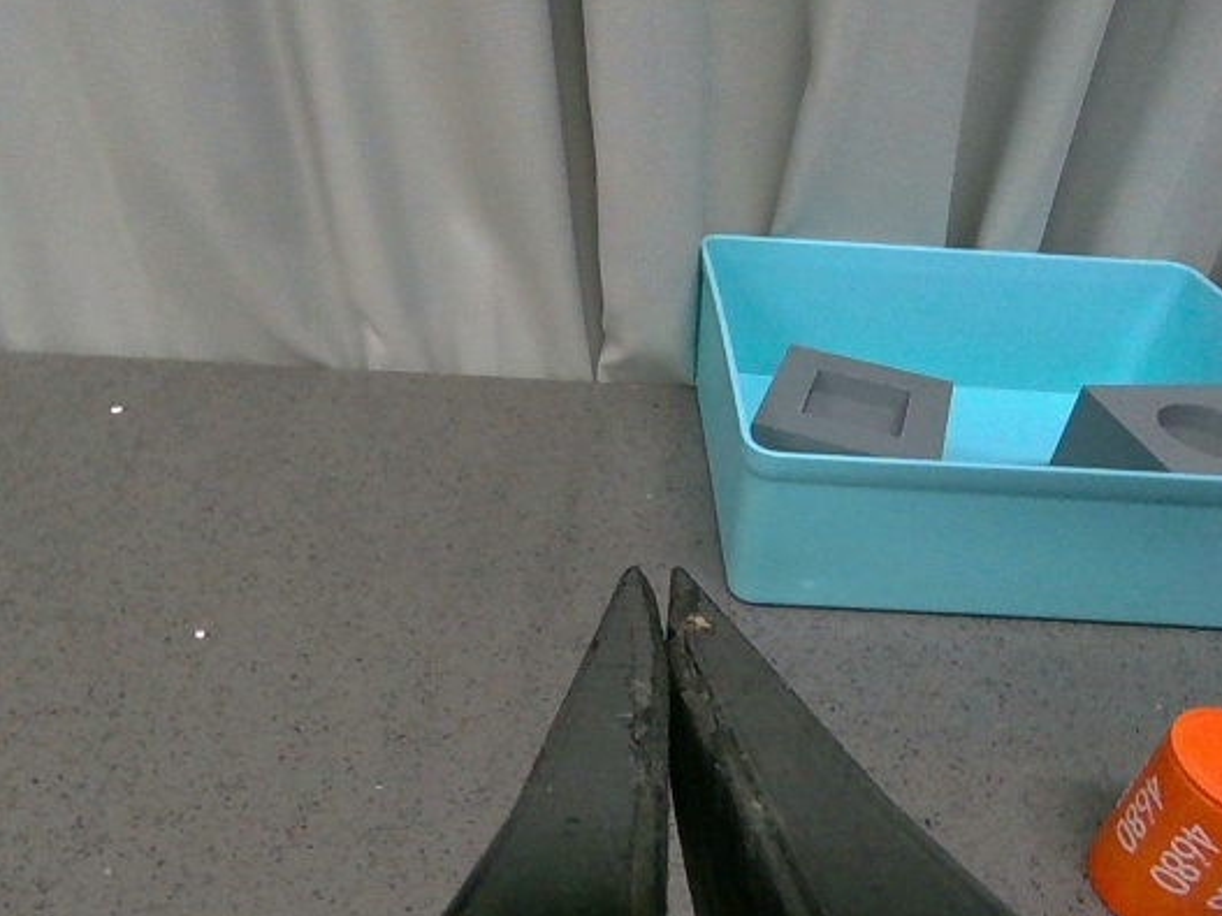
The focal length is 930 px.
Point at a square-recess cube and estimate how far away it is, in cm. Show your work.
Position in the image: (828, 404)
Edges: (766, 394), (945, 424)
Span in pixels = √((945 − 766)² + (424 − 394)²) = 181 px
Physical span ≈ 9.0 cm
Depth = focal length × physical span / span in pixels = 930 × 9.0 / 181 = 46.2 cm
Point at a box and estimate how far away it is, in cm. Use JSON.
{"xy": [975, 532], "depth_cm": 42.3}
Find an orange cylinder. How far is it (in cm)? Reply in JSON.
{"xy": [1199, 829], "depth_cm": 30.2}
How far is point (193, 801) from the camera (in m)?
0.365
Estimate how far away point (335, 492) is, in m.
0.534
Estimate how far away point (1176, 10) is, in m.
0.526
